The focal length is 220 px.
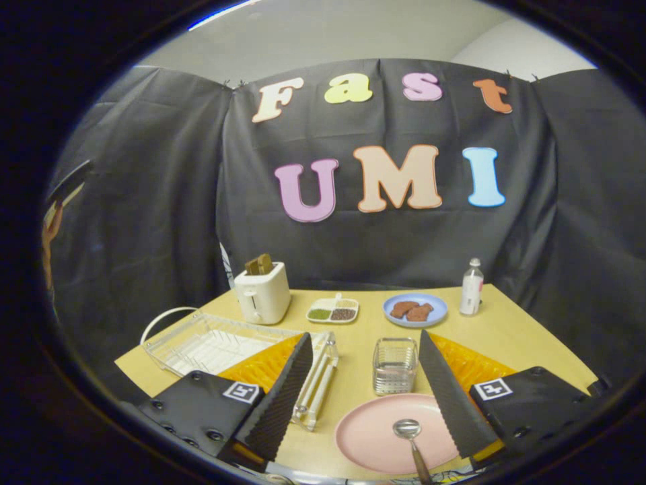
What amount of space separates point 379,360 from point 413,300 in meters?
0.359

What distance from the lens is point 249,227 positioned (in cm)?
105.7

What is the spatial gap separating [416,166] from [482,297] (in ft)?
2.068

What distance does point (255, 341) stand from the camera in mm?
517

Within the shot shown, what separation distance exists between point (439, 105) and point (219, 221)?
1.261m

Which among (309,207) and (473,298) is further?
(309,207)

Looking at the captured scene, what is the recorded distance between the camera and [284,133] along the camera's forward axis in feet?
3.021

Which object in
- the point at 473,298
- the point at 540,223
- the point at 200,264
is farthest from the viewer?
the point at 200,264

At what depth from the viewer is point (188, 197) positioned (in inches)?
37.45

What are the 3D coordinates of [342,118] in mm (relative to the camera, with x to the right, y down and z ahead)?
(53, -629, 833)

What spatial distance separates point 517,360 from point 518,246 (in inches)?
26.90

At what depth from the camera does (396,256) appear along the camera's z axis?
87.6 centimetres

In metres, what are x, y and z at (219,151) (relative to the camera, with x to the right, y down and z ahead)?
(-0.610, -0.575, 1.046)

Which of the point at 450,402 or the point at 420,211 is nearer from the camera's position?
the point at 450,402

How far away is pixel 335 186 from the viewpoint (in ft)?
2.940

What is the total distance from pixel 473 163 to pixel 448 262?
0.505 meters

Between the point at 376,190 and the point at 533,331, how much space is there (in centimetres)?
79.9

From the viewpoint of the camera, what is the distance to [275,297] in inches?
25.93

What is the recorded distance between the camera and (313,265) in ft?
3.246

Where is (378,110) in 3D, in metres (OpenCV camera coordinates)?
(0.204, -0.669, 0.777)

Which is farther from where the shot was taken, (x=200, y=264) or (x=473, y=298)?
(x=200, y=264)

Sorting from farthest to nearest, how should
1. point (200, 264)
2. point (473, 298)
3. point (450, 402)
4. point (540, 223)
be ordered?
point (200, 264) > point (540, 223) > point (473, 298) > point (450, 402)

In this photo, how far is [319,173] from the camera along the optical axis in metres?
0.905
